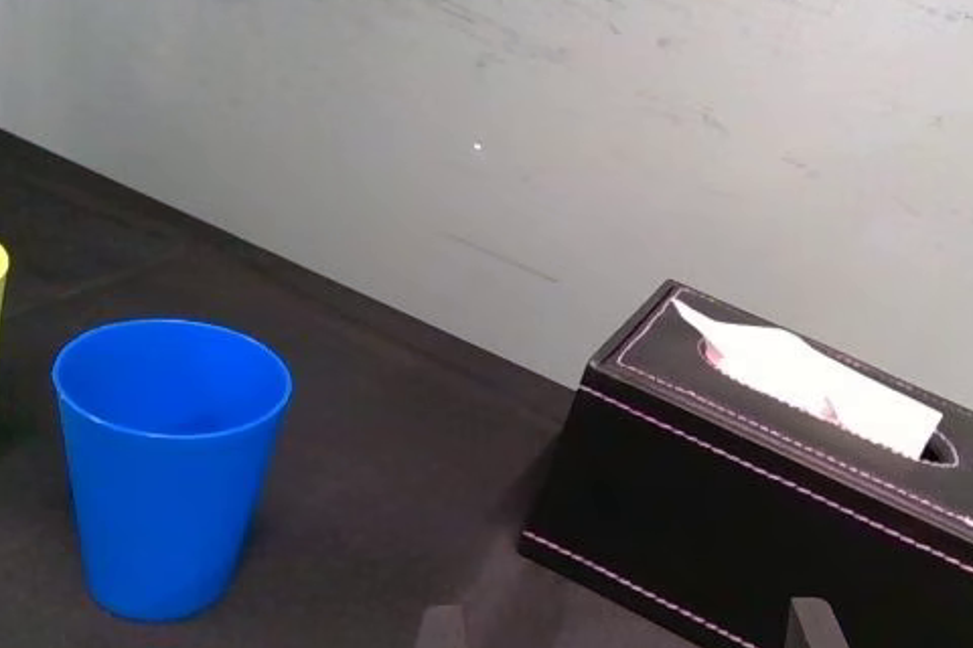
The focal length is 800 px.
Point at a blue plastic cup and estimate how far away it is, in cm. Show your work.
Pixel: (173, 408)
Endpoints: (163, 320), (207, 606)
Apparent size = sqrt((207 - 163)**2 + (606 - 320)**2) = 289 px
Real size ~ 9.5 cm
Depth = focal length * real size / apparent size = 800 * 9.5 / 289 = 26.3 cm
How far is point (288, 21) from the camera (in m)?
0.732
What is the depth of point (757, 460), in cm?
28.4
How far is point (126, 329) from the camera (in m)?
0.247
